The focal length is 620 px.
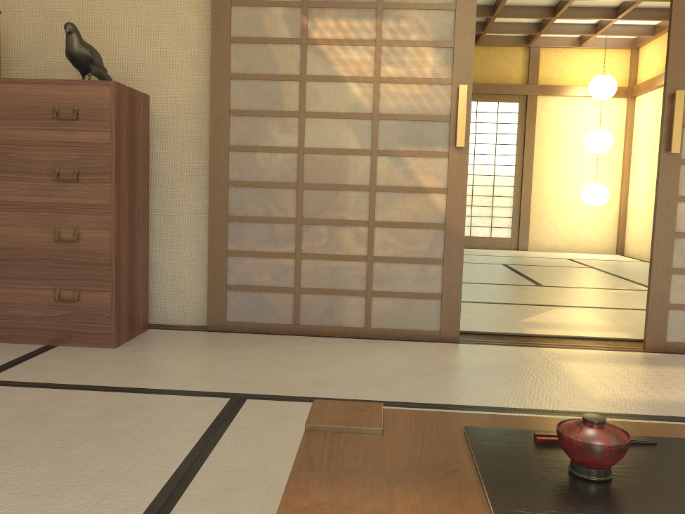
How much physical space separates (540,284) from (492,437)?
185 inches

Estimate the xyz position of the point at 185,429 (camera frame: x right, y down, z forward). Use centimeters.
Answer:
(-48, 53, 191)

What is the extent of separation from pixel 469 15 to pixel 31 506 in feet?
8.96

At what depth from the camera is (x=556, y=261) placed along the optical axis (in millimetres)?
7617

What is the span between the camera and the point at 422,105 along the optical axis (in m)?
3.11

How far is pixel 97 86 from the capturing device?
8.94ft

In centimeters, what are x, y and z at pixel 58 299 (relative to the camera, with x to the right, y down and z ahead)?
(-128, 19, 281)

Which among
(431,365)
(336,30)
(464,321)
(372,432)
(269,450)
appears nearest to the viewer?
(372,432)

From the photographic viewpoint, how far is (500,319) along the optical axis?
12.5 feet

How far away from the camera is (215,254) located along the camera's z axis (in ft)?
10.7

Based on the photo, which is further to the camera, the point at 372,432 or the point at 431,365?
the point at 431,365

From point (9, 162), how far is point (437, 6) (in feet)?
6.99

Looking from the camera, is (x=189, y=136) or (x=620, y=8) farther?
(x=620, y=8)

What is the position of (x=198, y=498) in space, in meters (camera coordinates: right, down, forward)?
(-0.34, 0.58, 1.49)

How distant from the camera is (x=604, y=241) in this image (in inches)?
354

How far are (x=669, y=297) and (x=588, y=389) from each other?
39.7 inches

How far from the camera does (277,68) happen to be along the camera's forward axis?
315 cm

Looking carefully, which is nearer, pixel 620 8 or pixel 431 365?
pixel 431 365

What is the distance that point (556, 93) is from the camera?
345 inches

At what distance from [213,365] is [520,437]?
1.80m

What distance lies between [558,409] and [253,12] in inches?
91.8

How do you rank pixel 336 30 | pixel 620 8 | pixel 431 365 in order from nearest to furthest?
1. pixel 431 365
2. pixel 336 30
3. pixel 620 8

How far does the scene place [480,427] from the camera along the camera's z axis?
3.48 feet
